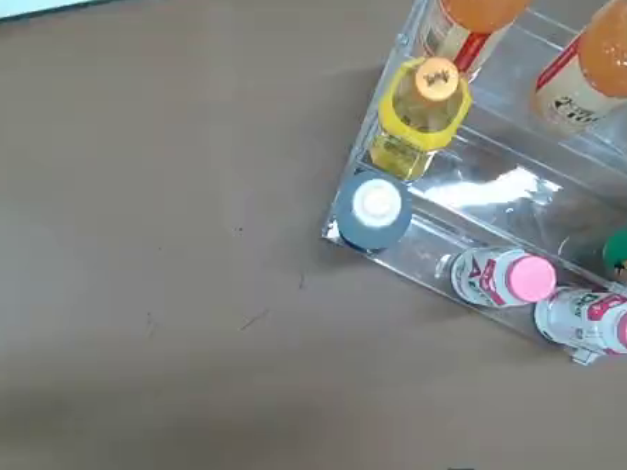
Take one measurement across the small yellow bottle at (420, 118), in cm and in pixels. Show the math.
Physical size: about 5.9 cm
Edges: (382, 96), (452, 136)
Size in the image = sqrt((452 - 382)^2 + (136 - 96)^2) = 81 px
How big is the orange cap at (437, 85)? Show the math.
Physical size: about 2.8 cm
Edges: (437, 58), (437, 102)
Size in the image = 102 - 58 = 44 px
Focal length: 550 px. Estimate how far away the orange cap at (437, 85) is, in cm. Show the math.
Depth = focal length * physical size / size in the image = 550 * 2.8 / 44 = 35.0 cm
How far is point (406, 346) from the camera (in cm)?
66.6
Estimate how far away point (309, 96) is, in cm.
65.7
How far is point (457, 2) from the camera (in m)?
0.350
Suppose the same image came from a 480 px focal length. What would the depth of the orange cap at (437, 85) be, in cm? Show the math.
Depth = focal length * physical size / size in the image = 480 * 2.8 / 44 = 30.5 cm
